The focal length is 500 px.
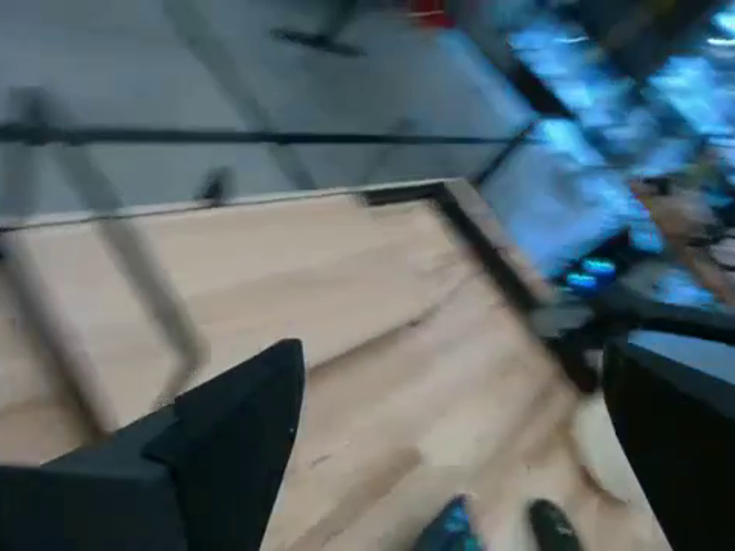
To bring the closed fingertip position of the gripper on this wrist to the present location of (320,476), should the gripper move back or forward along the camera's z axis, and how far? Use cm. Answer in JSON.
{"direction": "forward", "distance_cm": 37.1}

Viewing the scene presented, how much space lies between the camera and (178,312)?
462mm

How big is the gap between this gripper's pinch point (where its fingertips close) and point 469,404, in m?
0.59

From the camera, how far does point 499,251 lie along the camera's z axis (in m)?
0.97

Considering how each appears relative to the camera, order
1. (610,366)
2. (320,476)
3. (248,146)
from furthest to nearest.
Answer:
(248,146) → (320,476) → (610,366)

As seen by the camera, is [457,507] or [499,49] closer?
[457,507]

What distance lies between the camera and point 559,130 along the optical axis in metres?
3.70

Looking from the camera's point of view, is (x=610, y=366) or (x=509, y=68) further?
(x=509, y=68)

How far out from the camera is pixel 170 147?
200.6 cm

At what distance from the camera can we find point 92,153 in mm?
1768

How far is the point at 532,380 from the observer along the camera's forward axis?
784mm

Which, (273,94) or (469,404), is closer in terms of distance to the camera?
(469,404)

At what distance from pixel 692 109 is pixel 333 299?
366.2 centimetres

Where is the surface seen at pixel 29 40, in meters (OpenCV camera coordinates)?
(-1.252, -0.876, 1.955)

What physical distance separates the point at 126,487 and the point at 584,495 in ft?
2.48

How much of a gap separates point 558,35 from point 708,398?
4175mm

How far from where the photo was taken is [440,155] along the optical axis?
136.21 inches

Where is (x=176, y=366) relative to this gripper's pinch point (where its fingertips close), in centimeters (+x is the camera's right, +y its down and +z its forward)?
(-17.7, 5.6, 31.8)

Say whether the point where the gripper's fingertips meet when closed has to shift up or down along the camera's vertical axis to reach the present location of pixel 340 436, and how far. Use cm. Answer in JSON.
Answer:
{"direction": "down", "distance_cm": 14.9}

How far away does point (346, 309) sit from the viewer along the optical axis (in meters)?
0.59

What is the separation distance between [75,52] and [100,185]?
2.424 ft

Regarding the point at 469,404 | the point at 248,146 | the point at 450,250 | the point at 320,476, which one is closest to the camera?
the point at 320,476

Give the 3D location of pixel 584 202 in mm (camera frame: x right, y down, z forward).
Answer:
(1608, -539, 3547)

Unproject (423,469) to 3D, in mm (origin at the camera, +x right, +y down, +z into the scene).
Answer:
(63, 218, 551)

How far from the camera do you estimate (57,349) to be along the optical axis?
1.281 ft

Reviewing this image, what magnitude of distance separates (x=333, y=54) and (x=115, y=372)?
3.21 meters

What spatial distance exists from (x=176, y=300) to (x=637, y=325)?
0.69 m
